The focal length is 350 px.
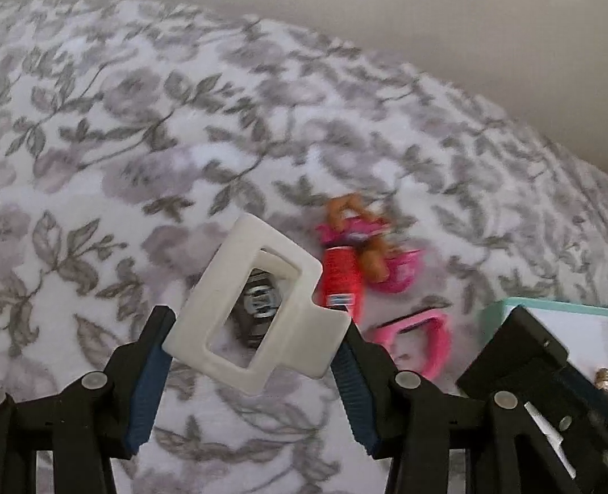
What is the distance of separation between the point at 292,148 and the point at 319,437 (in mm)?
218

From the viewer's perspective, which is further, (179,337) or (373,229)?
(373,229)

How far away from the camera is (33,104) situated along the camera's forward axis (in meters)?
0.249

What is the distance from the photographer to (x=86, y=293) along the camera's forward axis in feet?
0.643

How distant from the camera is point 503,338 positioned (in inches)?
5.65

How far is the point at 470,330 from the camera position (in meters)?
0.250

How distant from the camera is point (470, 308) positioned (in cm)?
25.8

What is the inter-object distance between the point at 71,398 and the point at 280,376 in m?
0.156

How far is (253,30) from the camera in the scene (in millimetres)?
355

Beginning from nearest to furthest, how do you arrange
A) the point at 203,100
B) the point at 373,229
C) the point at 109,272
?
the point at 109,272 < the point at 373,229 < the point at 203,100

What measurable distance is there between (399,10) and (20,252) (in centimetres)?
49.2

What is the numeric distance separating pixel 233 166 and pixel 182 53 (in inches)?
6.64

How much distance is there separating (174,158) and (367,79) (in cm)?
23.5

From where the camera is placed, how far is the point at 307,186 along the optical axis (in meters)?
0.270

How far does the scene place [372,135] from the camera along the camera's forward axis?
0.313 meters

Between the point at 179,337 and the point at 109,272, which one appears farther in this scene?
the point at 109,272

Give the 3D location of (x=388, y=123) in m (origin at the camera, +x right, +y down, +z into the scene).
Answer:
(0.088, -0.121, 0.327)

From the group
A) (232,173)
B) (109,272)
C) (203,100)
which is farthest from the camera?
(203,100)

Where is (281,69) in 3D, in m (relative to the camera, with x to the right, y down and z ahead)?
(-0.018, -0.184, 0.331)

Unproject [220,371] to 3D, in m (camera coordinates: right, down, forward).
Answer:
(-0.023, 0.036, 0.093)

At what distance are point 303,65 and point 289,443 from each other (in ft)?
1.143

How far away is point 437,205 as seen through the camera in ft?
0.954
